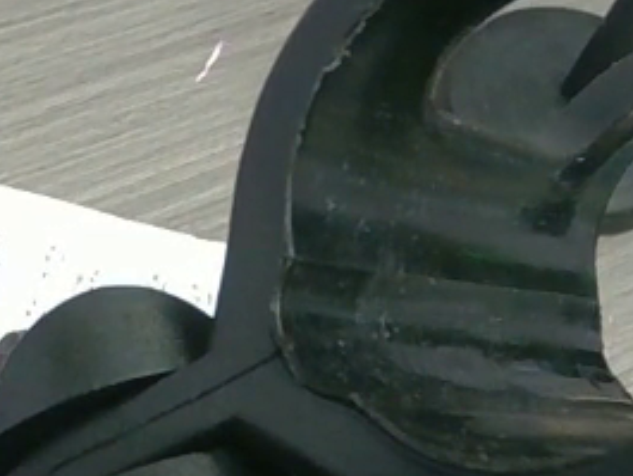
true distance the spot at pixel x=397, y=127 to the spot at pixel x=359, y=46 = 0.011 m.
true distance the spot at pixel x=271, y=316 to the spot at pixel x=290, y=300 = 0.002 m.
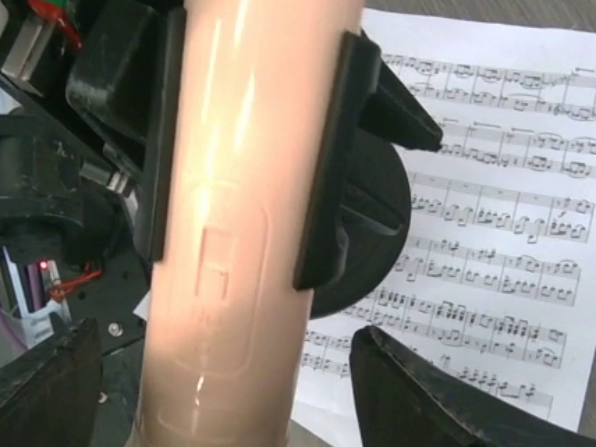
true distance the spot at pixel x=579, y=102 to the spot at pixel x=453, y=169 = 0.091 m.
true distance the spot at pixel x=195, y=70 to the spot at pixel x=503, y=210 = 0.350 m.
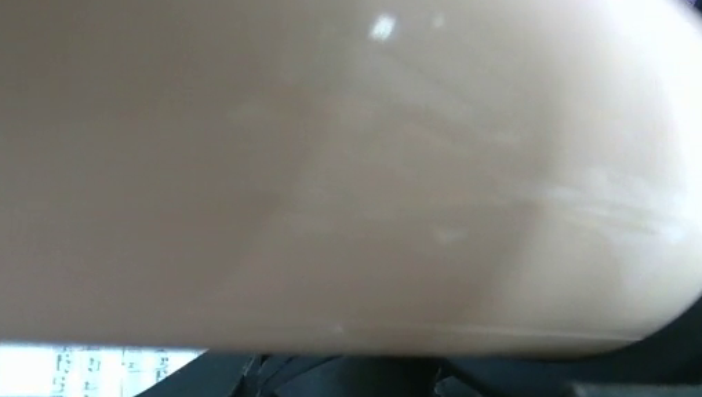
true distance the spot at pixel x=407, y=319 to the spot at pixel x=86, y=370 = 0.348 m.
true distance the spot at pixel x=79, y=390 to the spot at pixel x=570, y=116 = 0.362 m.
